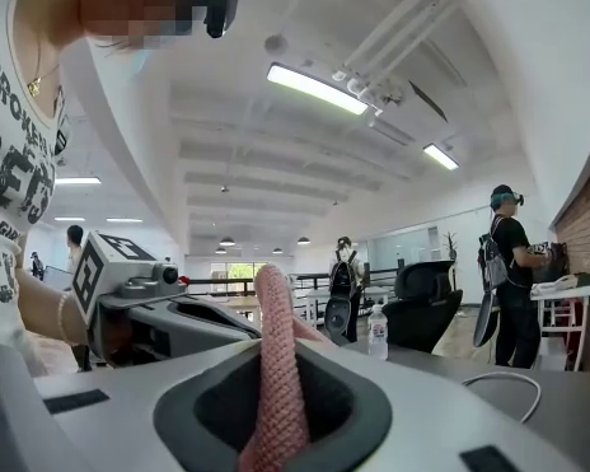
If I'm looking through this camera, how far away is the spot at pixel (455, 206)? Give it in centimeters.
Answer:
Approximately 393 cm.
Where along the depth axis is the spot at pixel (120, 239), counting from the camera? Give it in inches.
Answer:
Approximately 6 in.
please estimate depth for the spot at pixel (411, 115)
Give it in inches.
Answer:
Approximately 80 in.
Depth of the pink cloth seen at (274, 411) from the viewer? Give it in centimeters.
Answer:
Approximately 6 cm.
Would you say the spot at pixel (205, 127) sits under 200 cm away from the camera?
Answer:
No.
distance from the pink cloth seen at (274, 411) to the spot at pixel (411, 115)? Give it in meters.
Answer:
Approximately 2.94 m.
